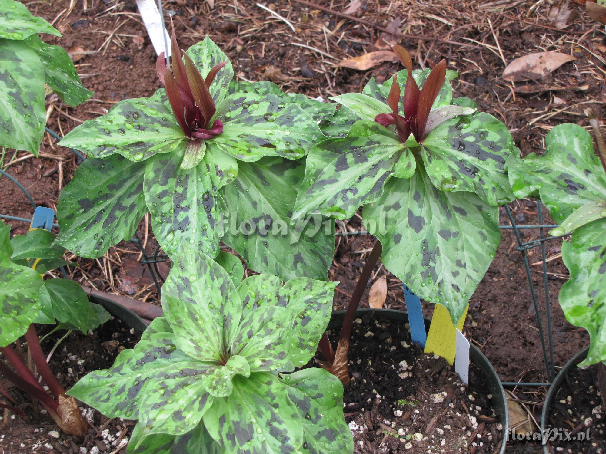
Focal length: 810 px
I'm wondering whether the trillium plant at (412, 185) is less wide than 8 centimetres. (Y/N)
N.
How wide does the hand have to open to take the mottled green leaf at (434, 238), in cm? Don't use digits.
Nine centimetres.
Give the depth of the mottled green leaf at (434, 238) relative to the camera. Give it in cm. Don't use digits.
Sixty-three centimetres.
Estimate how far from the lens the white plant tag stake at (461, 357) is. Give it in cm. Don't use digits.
Seventy-three centimetres.
